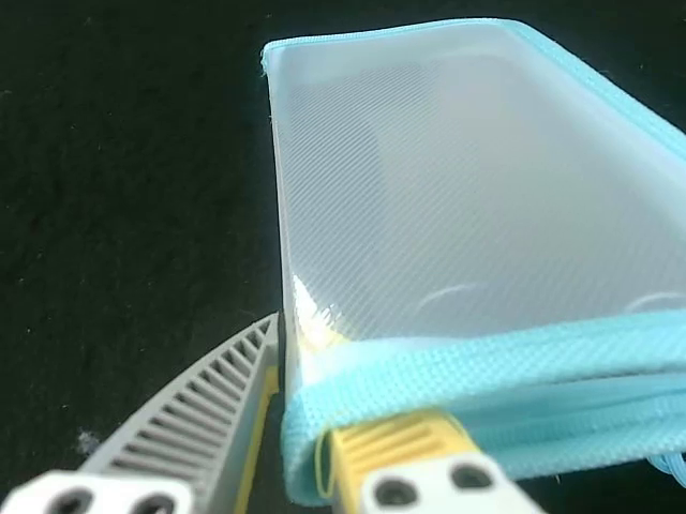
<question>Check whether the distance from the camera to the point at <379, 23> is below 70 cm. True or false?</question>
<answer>True</answer>
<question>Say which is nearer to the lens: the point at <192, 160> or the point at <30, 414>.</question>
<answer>point at <30, 414></answer>
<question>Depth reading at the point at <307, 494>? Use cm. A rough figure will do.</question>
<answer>10</answer>
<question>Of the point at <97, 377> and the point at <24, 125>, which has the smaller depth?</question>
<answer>point at <97, 377></answer>
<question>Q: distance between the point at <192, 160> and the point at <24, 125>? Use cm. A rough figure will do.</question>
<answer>9</answer>
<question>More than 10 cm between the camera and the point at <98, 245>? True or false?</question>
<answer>True</answer>
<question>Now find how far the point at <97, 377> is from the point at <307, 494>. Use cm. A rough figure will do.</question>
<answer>14</answer>
